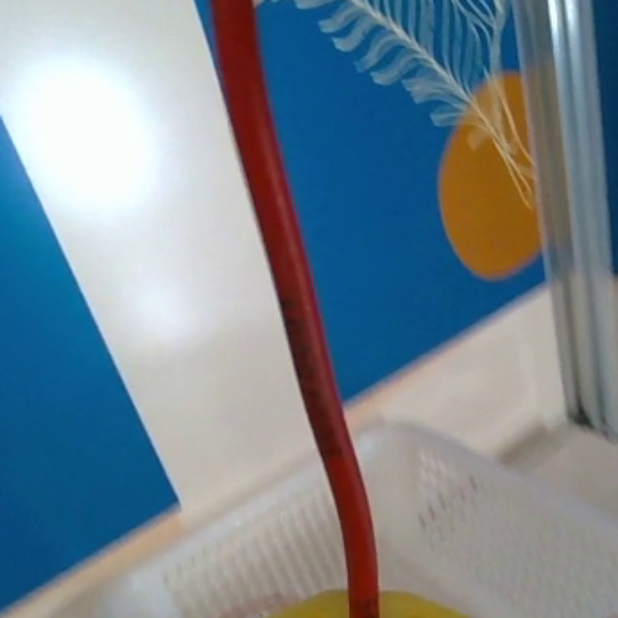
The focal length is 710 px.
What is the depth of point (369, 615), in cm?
8.2
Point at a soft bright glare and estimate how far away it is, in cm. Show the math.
Position in the image: (83, 138)
Edge pixels: (73, 59), (93, 216)
Size in pixels = √((93 − 73)² + (216 − 59)²) = 158 px
Actual size ≈ 8.2 cm
Distance = focal length × actual size ÷ size in pixels = 710 × 8.2 ÷ 158 = 36.8 cm
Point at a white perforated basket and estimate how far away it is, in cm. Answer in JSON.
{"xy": [482, 540], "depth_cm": 49.3}
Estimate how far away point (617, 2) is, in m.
0.508
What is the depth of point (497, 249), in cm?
59.4
